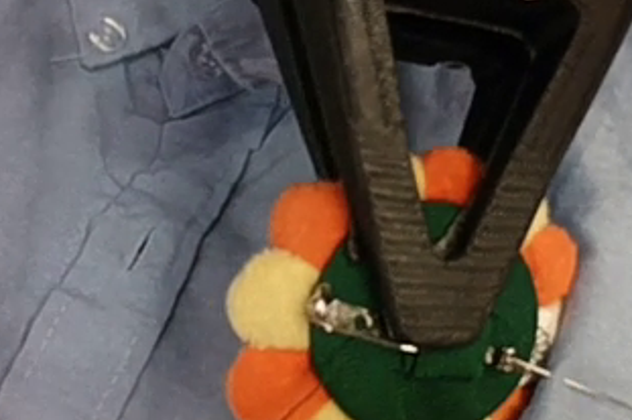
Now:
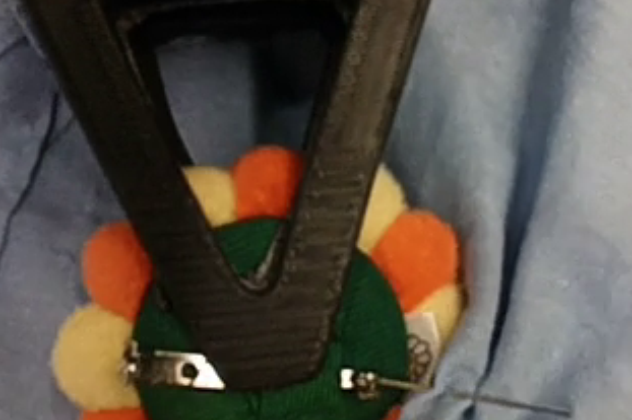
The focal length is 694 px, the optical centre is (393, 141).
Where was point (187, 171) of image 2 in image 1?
moved
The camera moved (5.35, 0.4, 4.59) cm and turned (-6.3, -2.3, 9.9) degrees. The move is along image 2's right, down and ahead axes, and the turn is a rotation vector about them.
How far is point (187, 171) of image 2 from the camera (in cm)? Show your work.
Match in image 1: it moved, so can't triangulate
Estimated depth ~ 10.1 cm
